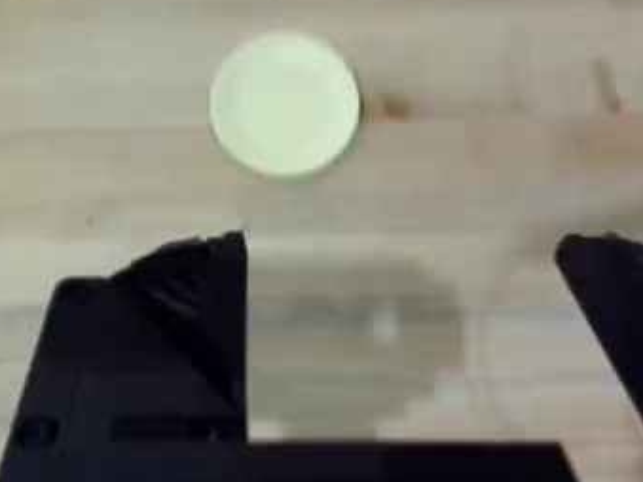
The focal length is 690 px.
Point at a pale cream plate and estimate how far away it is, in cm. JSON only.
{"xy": [283, 105], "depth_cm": 54.1}
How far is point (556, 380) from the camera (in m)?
0.512
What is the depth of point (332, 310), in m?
0.521
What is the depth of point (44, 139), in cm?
54.3
